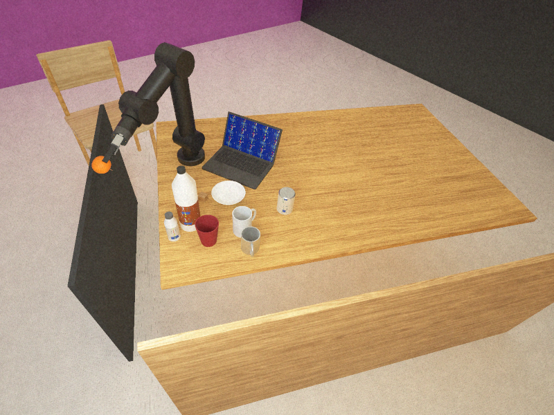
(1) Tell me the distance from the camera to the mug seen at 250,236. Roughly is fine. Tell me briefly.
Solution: Somewhere near 1.3 m.
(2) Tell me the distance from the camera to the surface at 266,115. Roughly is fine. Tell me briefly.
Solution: Somewhere near 2.0 m.
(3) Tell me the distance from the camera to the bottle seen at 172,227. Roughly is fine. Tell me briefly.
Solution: Somewhere near 1.2 m.
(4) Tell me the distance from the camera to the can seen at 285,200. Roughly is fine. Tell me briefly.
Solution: Somewhere near 1.4 m.
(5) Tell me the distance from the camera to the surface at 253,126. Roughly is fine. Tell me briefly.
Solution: Somewhere near 1.6 m.
